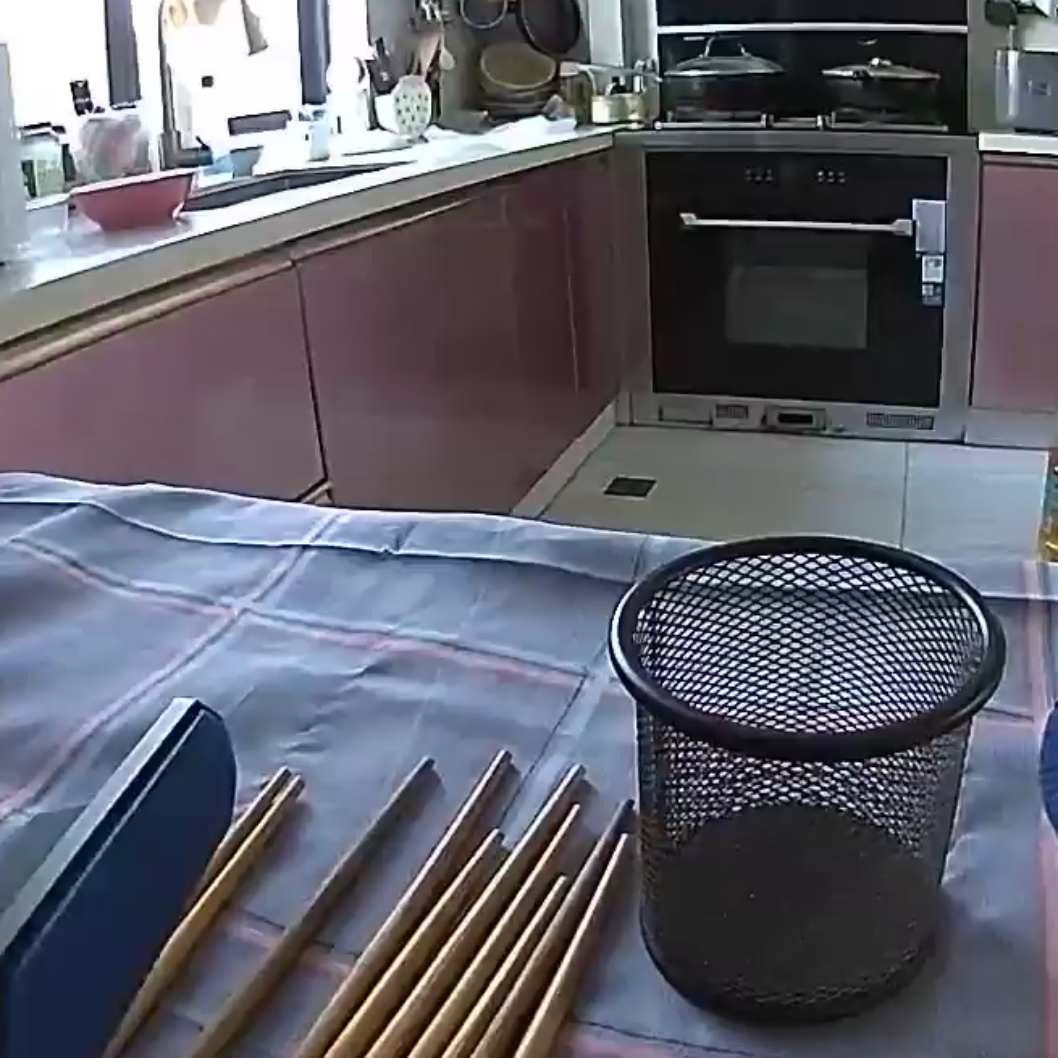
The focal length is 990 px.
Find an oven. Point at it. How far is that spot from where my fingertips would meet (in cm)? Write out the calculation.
Where the fingertips would meet: pixel (638, 704), depth: about 12.9 cm
Oven: pixel (808, 265), depth: about 241.3 cm
Forward = object depth - fingertip depth = 241.3 - 12.9 = 228.4 cm
Right of the fingertips: about 44.0 cm
Down from the fingertips: about -44.6 cm
Distance = sqrt(forward^2 + right^2 + down^2) = sqrt(228.4^2 + 44.0^2 + (-44.6)^2) = 236.8 cm
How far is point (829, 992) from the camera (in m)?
0.212
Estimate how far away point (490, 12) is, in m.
2.699
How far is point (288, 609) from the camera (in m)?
0.411
